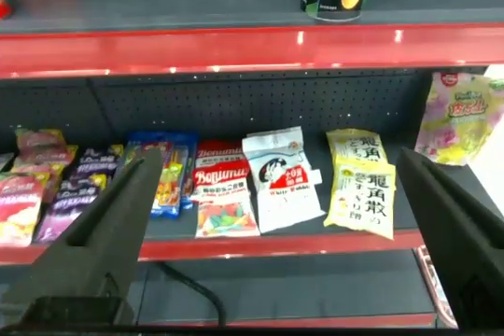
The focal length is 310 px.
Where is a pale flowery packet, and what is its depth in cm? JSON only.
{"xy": [466, 117], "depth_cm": 67.4}
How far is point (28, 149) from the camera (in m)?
0.776
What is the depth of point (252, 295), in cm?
92.3
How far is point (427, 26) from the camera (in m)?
0.301
